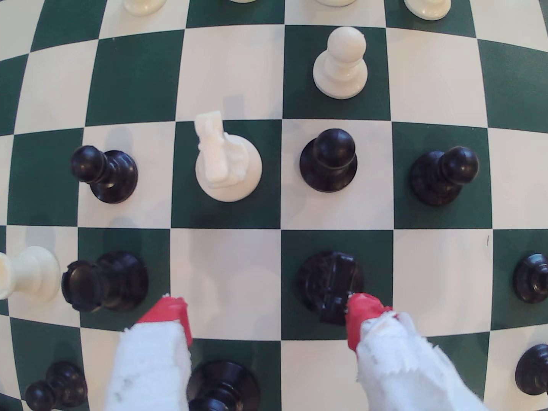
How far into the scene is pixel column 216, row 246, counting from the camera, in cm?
15.2 cm
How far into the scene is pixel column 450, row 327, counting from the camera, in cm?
14.6 cm
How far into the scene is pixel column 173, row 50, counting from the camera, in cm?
15.9 cm
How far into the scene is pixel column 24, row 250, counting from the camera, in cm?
15.5 cm
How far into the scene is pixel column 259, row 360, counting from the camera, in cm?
14.8 cm
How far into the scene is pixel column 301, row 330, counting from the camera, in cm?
14.8 cm
